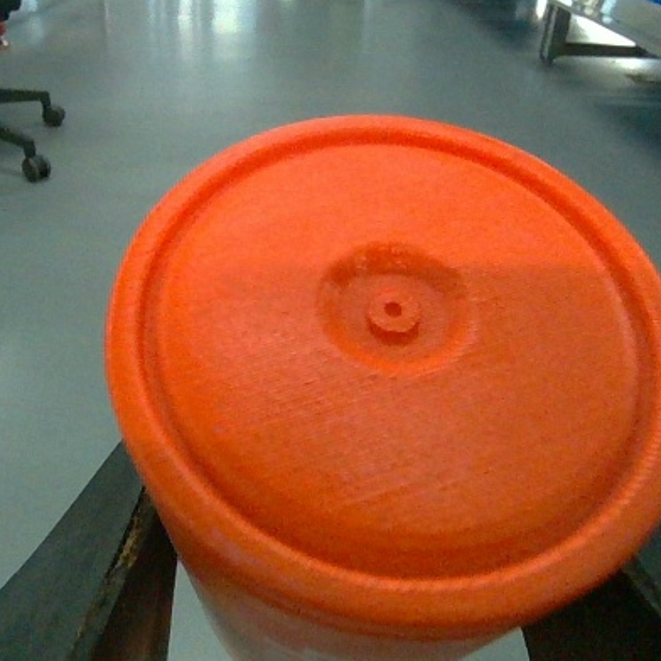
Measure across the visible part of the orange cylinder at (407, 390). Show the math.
Real size ≈ 5.0 cm
Edge pixels: (278, 128), (522, 624)
Apparent size = √((522 − 278)² + (624 − 128)²) = 553 px
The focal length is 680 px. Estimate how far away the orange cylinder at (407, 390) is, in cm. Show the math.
Distance = focal length × real size ÷ apparent size = 680 × 5.0 ÷ 553 = 6.1 cm
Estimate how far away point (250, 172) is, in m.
0.07
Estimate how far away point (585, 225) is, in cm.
6.6
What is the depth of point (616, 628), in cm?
6.7
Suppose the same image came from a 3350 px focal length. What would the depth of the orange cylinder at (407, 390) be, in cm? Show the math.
Distance = focal length × real size ÷ apparent size = 3350 × 5.0 ÷ 553 = 30.3 cm
